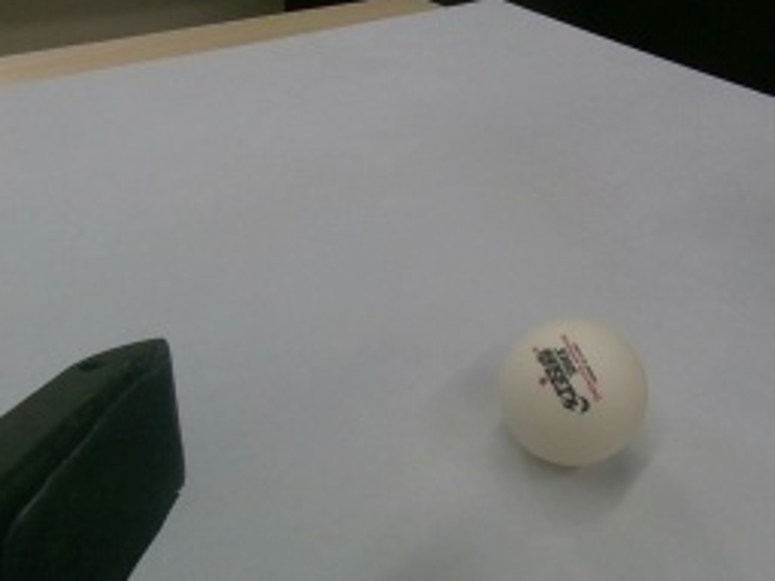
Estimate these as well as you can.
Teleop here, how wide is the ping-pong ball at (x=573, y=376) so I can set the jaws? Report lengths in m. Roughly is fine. 0.04 m.
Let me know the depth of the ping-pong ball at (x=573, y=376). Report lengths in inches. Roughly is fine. 6 in.
